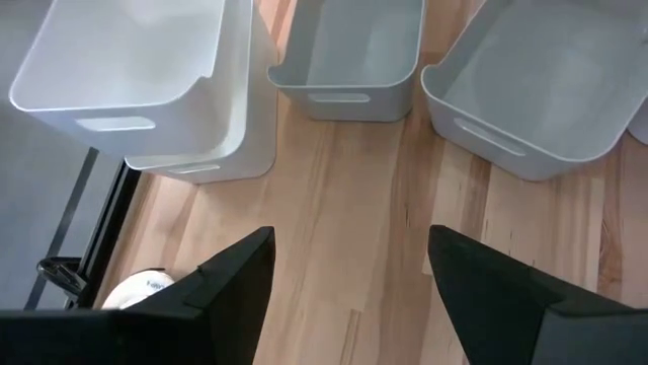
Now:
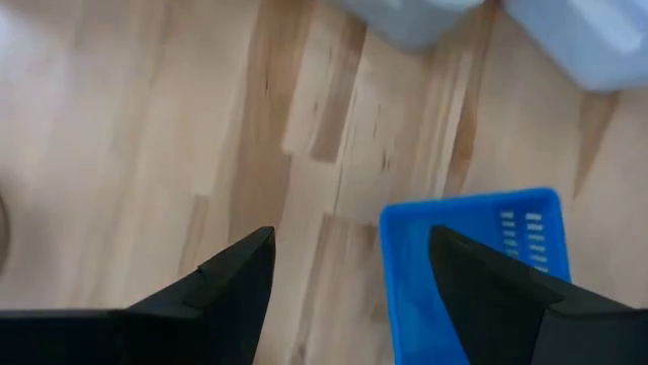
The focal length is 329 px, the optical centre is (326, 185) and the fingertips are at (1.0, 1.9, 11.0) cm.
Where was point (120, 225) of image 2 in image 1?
[291, 333]
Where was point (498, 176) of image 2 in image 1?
out of view
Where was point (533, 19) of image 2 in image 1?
out of view
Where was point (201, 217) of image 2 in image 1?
[355, 327]
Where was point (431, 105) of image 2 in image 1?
[566, 227]
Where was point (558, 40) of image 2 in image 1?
out of view
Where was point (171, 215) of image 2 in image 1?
[330, 326]
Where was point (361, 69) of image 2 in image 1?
[490, 198]
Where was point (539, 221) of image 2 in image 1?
out of view
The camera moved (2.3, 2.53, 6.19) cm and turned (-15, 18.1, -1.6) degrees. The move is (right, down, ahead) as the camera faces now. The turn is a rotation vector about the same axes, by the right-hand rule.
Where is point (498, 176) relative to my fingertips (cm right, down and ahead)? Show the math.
In image 1: out of view, so can't triangulate
Depth by eye ~ 26.2 cm
Right of the camera = (x - centre x) * depth / focal length = (498 - 326) * 26.2 / 329 = 13.7 cm
Down from the camera = (y - centre y) * depth / focal length = (176 - 185) * 26.2 / 329 = -0.7 cm
From the fingertips = (right, down, depth) - fingertips = (13.7, -0.7, 26.2) - (1.0, 1.9, 11.0) = (12.7, -2.6, 15.2) cm
If I closed now, would that point be between the fingertips? no
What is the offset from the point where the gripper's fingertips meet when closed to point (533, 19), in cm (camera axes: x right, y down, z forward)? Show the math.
In image 1: out of view, so can't triangulate
Depth by eye ~ 24.7 cm
Right of the camera ~ 15.7 cm
Down from the camera ~ -12.6 cm
From the fingertips = (right, down, depth) - fingertips = (15.7, -12.6, 24.7) - (1.0, 1.9, 11.0) = (14.7, -14.5, 13.7) cm
If I closed now, would that point be between the fingertips? no
